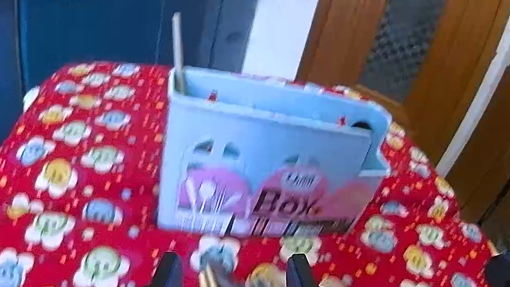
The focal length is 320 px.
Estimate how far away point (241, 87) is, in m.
0.250
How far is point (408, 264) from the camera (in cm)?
26.7
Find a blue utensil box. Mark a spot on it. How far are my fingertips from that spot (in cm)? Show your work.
Where the fingertips would meet: pixel (236, 262), depth ≈ 13.1 cm
Blue utensil box: pixel (257, 156), depth ≈ 21.8 cm
Forward = object depth − fingertip depth = 21.8 − 13.1 = 8.7 cm
Right of the fingertips ≈ 1.4 cm
Down from the fingertips ≈ -4.9 cm
Total distance = √(forward² + right² + down²) = √(8.7² + 1.4² + (-4.9)²) = 10.1 cm
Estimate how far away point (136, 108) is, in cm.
37.9
